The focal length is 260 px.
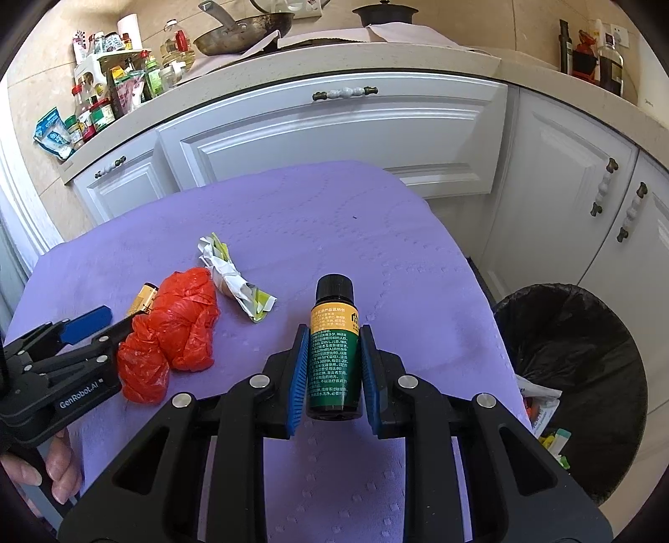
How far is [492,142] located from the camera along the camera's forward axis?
0.485m

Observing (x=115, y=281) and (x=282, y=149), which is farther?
(x=282, y=149)

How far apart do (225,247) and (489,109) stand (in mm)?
602

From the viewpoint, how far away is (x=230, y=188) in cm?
29.4

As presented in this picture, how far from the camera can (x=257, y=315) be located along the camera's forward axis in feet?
0.504

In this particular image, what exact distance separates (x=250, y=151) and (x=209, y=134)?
0.096 metres

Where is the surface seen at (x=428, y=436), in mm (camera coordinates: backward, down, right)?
(-52, 43, 24)

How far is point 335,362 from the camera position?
10.0cm

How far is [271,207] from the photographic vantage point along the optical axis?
0.814 feet

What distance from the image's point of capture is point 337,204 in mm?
237

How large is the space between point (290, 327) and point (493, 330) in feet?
0.398

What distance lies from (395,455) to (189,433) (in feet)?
0.289

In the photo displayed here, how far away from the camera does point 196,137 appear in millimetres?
414

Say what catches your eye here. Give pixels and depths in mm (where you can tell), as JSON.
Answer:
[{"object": "black bin", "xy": [581, 368]}, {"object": "green bottle", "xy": [333, 355], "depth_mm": 102}]

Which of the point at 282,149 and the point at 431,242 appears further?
the point at 282,149

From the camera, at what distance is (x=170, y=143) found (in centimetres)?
40.4

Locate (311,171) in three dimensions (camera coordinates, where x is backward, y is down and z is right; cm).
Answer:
(-29.6, -11.8, -2.9)

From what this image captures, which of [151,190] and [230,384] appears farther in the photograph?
[151,190]
